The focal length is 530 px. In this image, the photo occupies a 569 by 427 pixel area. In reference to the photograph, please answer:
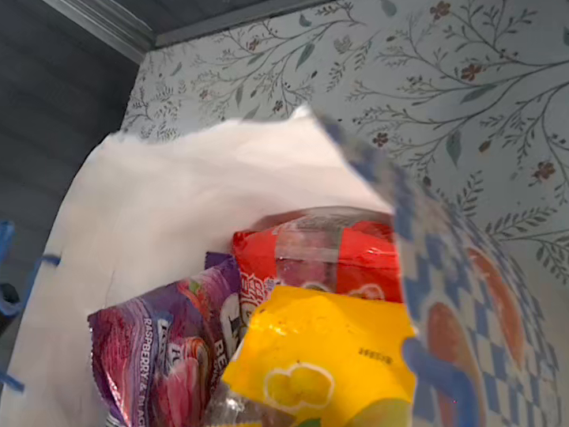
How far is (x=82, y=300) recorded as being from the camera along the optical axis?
0.323 metres

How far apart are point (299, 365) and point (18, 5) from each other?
70.5cm

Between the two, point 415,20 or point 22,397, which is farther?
point 415,20

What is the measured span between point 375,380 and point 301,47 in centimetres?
45.9

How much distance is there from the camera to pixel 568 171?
43.2cm

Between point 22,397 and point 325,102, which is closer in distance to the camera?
point 22,397

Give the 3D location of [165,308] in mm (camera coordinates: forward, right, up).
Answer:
(311, -73, -53)

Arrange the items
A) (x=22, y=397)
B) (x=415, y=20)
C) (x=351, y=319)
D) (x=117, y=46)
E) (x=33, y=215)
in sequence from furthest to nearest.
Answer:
(x=117, y=46), (x=33, y=215), (x=415, y=20), (x=22, y=397), (x=351, y=319)

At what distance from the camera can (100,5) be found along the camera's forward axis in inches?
31.59

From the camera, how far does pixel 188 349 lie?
0.312 metres

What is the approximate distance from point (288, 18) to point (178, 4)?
221 millimetres

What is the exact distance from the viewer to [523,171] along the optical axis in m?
0.450

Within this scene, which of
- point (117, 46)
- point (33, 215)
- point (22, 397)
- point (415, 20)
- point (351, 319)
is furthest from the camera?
point (117, 46)

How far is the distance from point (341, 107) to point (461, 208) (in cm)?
16.6

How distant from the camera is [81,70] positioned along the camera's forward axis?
816 millimetres

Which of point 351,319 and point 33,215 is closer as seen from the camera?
point 351,319

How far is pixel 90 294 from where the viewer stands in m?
0.326

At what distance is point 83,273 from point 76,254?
0.012m

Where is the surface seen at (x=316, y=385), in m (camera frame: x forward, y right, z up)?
(0.266, 0.012, -0.076)

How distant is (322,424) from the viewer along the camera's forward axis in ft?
0.850

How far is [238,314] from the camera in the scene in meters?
0.351

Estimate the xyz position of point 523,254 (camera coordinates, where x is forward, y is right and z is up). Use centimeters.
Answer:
(43.1, 16.5, -2.6)

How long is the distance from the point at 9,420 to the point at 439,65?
44.5cm
